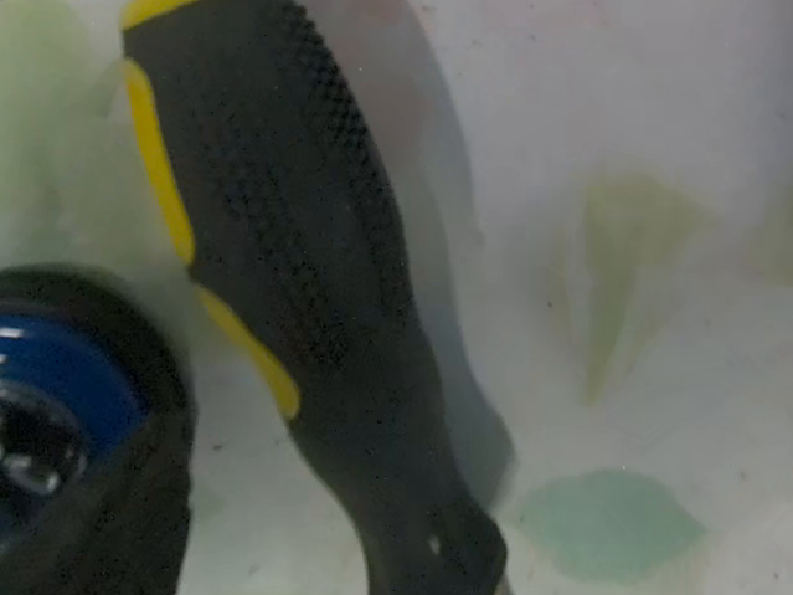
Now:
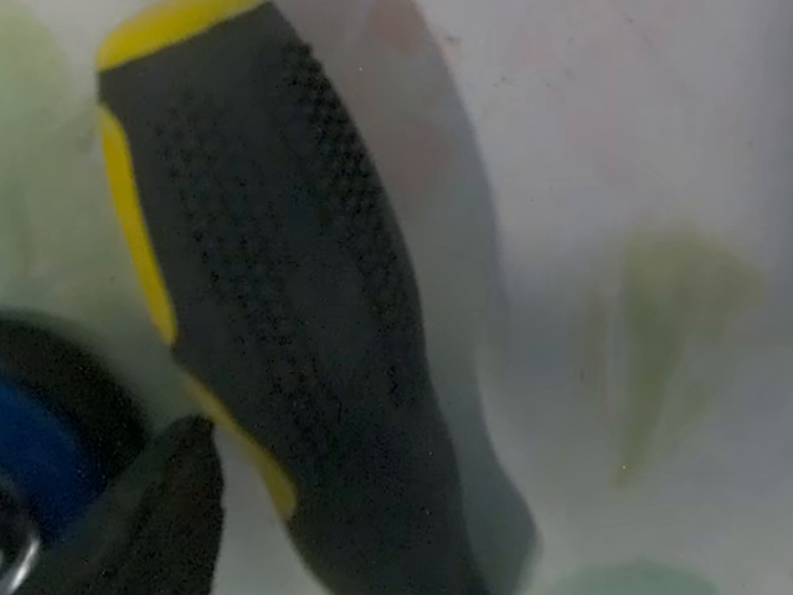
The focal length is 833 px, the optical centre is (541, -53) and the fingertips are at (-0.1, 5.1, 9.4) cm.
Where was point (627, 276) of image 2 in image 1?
[588, 213]
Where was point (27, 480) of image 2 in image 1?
[78, 407]
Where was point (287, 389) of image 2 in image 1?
[292, 296]
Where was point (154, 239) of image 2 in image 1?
[175, 170]
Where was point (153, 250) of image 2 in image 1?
[174, 179]
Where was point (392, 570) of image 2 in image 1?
[383, 461]
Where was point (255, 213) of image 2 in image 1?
[261, 143]
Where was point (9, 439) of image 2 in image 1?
[58, 371]
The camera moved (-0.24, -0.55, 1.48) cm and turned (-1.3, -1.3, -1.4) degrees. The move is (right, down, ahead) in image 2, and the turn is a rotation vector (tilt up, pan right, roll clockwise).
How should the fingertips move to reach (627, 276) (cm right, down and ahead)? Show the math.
In image 1: (588, 213)
Lens distortion: small
Without the rotation = (588, 213) rotated by (1.3, 1.3, 1.4) degrees = (600, 194)
Shift in y = 194 - 276 = -82 px
Pixels from centre = 194 - (-53) = 247 px
Depth = (focal length · move down - pixels from centre · move ahead) / shift = (833 · (-0.55) - 247 · 1.48) / (-82) = (-458.15 - 365.56) / (-82) = -823.71 / (-82) = 10.0 cm
Right of the camera ≈ 1.0 cm
Down from the camera ≈ 3.7 cm
Offset = (right, down, depth) - fingertips = (1.0, 3.7, 10.0) - (-0.1, 5.1, 9.4) = (1.1, -1.4, 0.6) cm
Between the fingers? maybe
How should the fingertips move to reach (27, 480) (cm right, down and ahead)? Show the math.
In image 1: (78, 407)
Lens distortion: small
Without the rotation = (78, 407) rotated by (1.3, 1.3, 1.4) degrees = (97, 366)
Shift in y = 366 - 480 = -114 px
Pixels from centre = 366 - (-53) = 419 px
Depth = (focal length · move down - pixels from centre · move ahead) / shift = (833 · (-0.55) - 419 · 1.48) / (-114) = (-458.15 - 620.12) / (-114) = -1078.27 / (-114) = 9.5 cm
Right of the camera ≈ -5.8 cm
Down from the camera ≈ 5.6 cm
Offset = (right, down, depth) - fingertips = (-5.8, 5.6, 9.5) - (-0.1, 5.1, 9.4) = (-5.7, 0.5, 0.1) cm
Between the fingers? no
